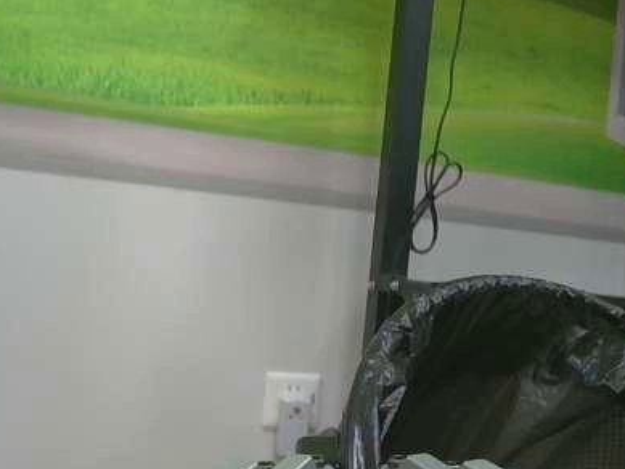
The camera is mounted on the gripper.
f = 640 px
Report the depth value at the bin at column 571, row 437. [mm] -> 272 millimetres
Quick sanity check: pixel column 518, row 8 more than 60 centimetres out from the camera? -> yes
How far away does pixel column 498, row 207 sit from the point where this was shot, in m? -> 1.044 metres
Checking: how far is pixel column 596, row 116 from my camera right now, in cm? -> 109.9 centimetres
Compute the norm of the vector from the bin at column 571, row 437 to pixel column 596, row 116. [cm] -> 95.2 centimetres
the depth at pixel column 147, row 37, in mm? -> 918 millimetres
